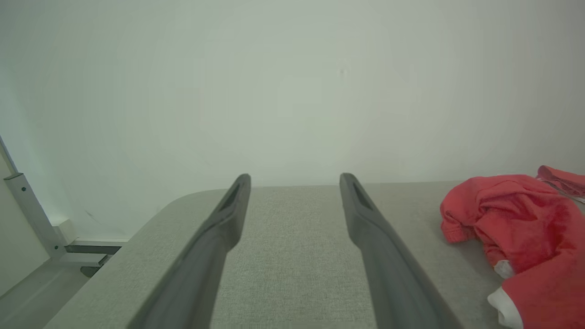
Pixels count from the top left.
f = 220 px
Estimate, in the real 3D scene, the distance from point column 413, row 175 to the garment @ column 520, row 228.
~46.7 cm
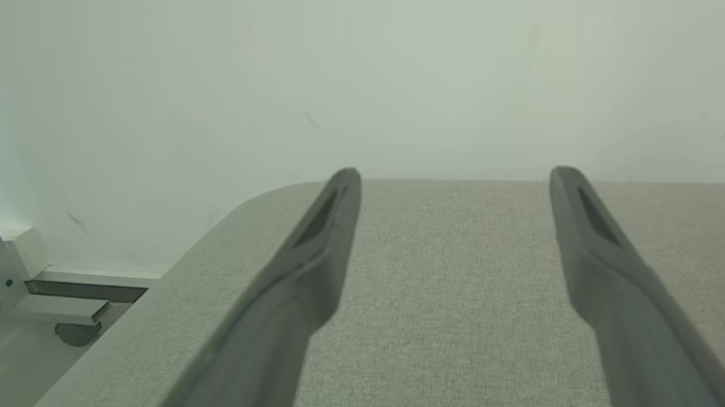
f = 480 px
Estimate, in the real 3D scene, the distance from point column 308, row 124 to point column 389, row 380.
~49.7 cm
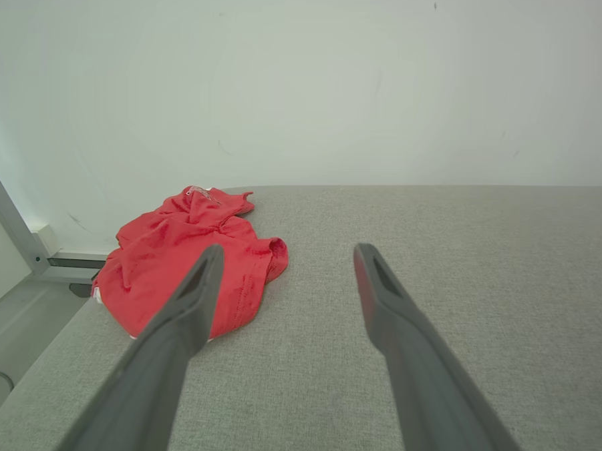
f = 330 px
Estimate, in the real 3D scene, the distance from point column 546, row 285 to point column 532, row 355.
~8.4 cm
